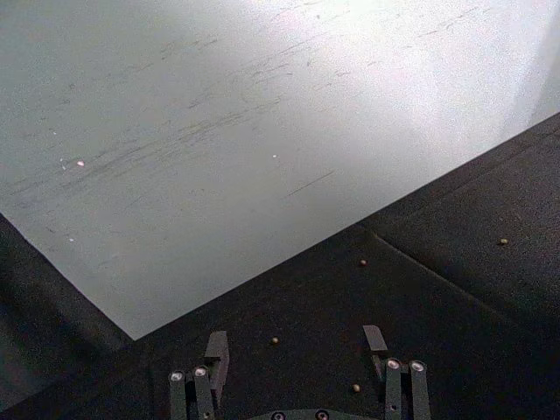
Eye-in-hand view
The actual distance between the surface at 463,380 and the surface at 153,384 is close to 0.275m.
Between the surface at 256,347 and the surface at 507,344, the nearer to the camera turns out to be the surface at 507,344.
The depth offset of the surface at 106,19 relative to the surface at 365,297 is 0.209m.
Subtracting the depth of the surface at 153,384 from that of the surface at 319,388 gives -0.064m.
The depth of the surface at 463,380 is 0.243m.
